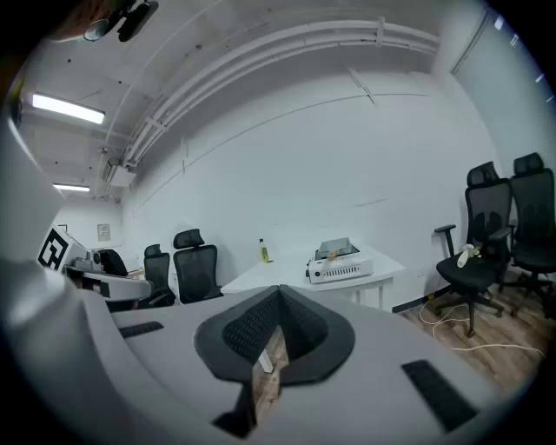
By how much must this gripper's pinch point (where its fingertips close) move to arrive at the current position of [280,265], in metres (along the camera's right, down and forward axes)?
(0.009, 0.276, 0.843)

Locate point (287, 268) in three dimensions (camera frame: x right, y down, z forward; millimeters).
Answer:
(49, 314, 853)

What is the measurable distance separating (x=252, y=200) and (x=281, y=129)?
0.824 meters

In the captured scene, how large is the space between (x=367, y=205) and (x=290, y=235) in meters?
0.725

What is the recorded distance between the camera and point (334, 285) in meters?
0.488

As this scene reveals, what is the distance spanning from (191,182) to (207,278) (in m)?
1.377

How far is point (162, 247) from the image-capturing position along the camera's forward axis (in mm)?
2009

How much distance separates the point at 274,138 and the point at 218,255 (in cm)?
147.8

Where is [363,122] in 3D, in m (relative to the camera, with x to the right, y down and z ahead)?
(0.800, -0.951, 0.949)

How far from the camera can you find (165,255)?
1.474m

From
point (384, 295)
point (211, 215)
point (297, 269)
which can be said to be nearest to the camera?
point (384, 295)

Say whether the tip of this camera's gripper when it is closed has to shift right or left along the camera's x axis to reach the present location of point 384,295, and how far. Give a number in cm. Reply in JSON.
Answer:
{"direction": "right", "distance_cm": 47.1}

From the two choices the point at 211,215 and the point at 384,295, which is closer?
the point at 384,295

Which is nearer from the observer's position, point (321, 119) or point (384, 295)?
point (384, 295)

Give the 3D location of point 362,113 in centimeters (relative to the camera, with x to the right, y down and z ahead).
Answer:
(81.4, -106.4, 94.3)

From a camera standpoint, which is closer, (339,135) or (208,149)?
(339,135)

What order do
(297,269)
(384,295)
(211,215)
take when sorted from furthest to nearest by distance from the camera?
(211,215) → (297,269) → (384,295)

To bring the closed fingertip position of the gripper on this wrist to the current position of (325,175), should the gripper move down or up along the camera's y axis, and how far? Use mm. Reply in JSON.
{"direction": "up", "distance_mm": 464}

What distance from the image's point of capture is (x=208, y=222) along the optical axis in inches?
60.66

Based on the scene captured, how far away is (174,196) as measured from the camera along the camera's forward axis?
1841 millimetres

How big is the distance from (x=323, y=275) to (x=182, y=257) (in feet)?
5.056

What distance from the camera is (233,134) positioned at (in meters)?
1.431

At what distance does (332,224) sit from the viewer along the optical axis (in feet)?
3.544

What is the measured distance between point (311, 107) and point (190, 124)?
2084mm

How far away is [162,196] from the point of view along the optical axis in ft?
6.572

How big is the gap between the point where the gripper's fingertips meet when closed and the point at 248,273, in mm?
902

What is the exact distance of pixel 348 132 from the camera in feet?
3.297
